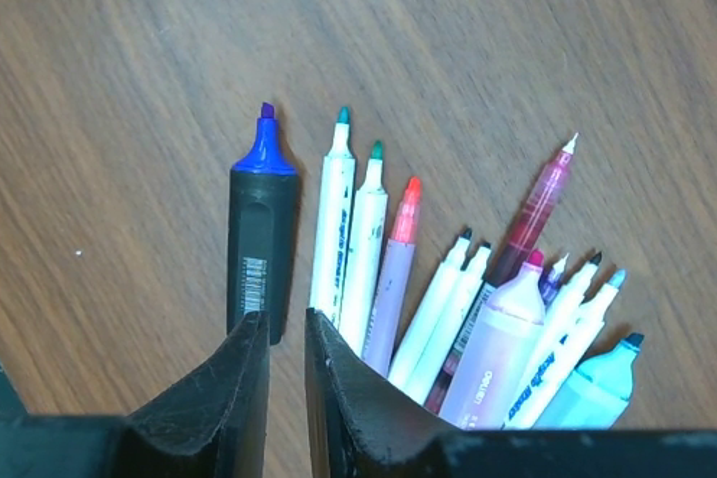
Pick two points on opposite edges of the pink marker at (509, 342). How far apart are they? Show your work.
Physical span ≈ 2.3 cm
Edge pixels: (473, 328), (532, 352)
Span in pixels = √((532 - 473)² + (352 - 328)²) = 64 px
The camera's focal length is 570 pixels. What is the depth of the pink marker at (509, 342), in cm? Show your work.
Distance from the camera = focal length · physical span / span in pixels = 570 · 2.3 / 64 = 20.5 cm
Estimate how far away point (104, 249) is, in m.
0.258
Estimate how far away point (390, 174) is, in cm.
22.9
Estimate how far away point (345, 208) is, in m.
0.228
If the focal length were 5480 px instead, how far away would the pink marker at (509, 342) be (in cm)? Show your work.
Distance from the camera = focal length · physical span / span in pixels = 5480 · 2.3 / 64 = 196.9 cm
